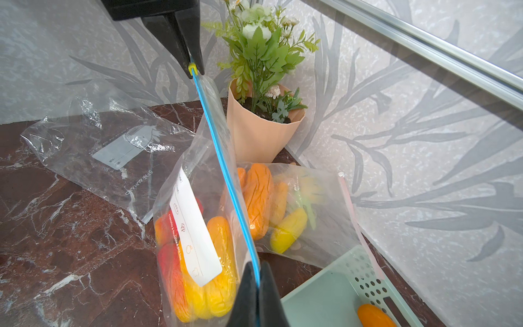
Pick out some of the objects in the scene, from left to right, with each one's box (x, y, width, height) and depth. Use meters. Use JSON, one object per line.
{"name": "clear plastic bag", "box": [22, 80, 172, 143], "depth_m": 0.460}
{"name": "artificial flower plant", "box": [202, 0, 118, 123], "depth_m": 0.368}
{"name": "beige flower pot", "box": [227, 80, 78, 83], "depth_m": 0.436}
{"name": "orange toy vegetable", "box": [243, 163, 31, 77], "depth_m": 0.363}
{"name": "yellow toy vegetable", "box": [270, 207, 38, 47], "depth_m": 0.382}
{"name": "light green plastic basket", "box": [282, 245, 140, 82], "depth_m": 0.386}

